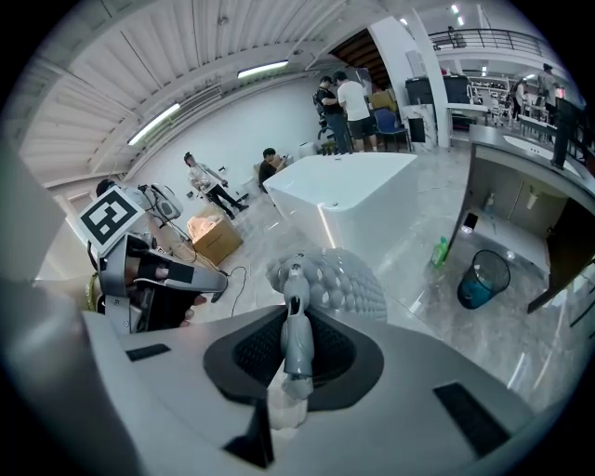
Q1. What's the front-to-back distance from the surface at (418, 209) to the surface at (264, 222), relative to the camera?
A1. About 1.34 m.

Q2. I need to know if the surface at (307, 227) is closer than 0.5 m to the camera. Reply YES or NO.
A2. NO.

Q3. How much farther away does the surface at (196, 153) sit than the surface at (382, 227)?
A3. The surface at (196, 153) is farther by 2.29 m.

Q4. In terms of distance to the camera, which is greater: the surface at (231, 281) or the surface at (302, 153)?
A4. It's the surface at (302, 153).

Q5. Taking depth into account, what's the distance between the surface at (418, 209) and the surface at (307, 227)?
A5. approx 0.96 m

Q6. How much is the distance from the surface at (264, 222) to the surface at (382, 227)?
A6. Close to 1.82 m.

